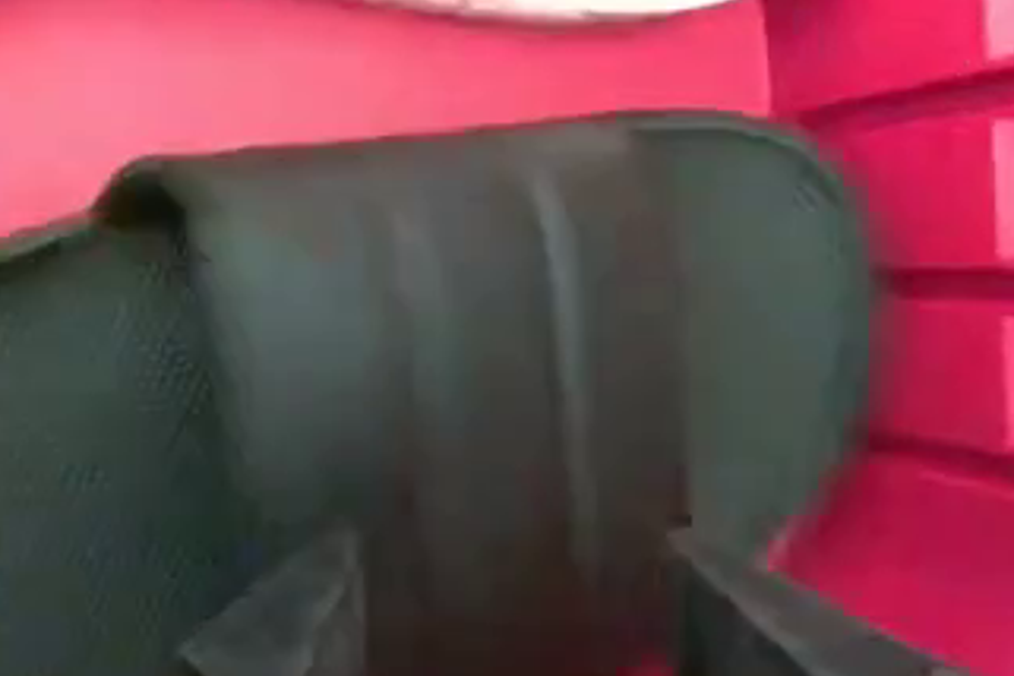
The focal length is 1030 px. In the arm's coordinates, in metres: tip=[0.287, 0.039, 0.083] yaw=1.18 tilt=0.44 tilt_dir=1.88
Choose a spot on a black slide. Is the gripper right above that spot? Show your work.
Black slide: pixel (39, 443)
Spot straight below the gripper: (433, 519)
Gap right in the image ≈ -0.049 m
Gap up in the image ≈ 0.010 m
Image right, in the arm's axes = (cos(yaw), sin(yaw)) = (cos(1.18), sin(1.18)) = (0.381, 0.925)
Image up, in the arm's axes = (-sin(yaw), cos(yaw)) = (-0.925, 0.381)
Move = gap right × image right + gap up × image up = -0.049 × (0.381, 0.925) + 0.010 × (-0.925, 0.381) = (-0.028, -0.042) m
Goal = tip + move = (0.287, 0.039) + (-0.028, -0.042) = (0.259, -0.003) m
Length of the move = √((-0.028)² + (-0.042)²) = 0.050 m
Lined up (within 0.02 m)? 0.050 ≥ 0.02, so no
